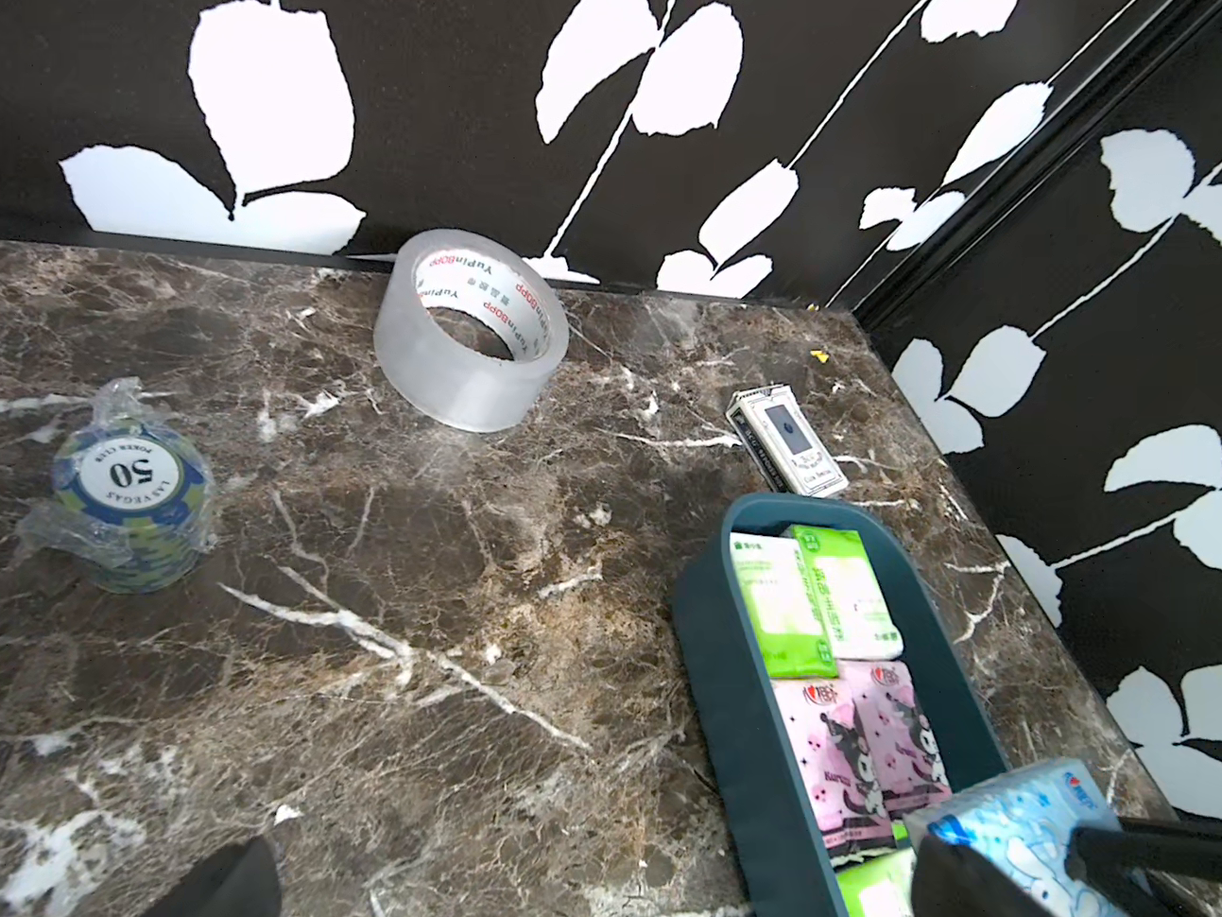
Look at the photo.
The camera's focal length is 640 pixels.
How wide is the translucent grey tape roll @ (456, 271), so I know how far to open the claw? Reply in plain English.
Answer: 9.0 centimeters or so.
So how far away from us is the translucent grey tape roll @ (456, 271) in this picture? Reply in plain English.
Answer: Somewhere near 36.8 centimeters.
